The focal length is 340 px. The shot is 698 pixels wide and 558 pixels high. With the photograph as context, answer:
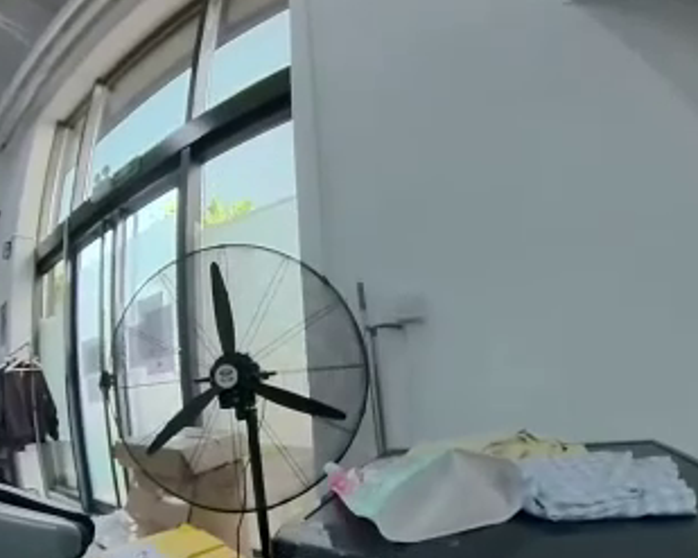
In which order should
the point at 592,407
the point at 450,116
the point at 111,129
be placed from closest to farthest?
1. the point at 592,407
2. the point at 450,116
3. the point at 111,129

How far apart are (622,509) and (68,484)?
3869 millimetres

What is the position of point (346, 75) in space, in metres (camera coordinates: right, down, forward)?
(-0.005, -0.816, 1.366)

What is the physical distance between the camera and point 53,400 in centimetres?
232.9

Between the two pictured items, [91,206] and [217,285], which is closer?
[217,285]

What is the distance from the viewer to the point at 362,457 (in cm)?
94.7

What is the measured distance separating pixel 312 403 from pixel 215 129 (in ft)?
5.885

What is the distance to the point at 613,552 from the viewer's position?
0.189 meters

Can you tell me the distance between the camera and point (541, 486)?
0.310 metres

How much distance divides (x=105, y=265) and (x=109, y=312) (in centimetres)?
39.4

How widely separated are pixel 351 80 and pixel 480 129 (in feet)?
1.815

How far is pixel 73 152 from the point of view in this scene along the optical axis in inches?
129.25

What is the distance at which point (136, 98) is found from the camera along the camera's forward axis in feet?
9.140

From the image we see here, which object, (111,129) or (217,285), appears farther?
(111,129)

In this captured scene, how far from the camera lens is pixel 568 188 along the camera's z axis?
37.72 inches

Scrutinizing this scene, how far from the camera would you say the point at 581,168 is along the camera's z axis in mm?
957

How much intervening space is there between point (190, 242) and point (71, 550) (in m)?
2.012

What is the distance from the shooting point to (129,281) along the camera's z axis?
2.190 metres

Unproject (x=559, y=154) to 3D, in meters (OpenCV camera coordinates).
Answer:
(0.627, -0.410, 0.992)

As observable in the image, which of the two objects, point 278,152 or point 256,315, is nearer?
point 256,315

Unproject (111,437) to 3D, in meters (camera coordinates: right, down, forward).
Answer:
(-1.726, 1.021, 1.952)

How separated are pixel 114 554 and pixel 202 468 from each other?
1.501 ft

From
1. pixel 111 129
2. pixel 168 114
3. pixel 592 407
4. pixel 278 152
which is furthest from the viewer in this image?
pixel 111 129
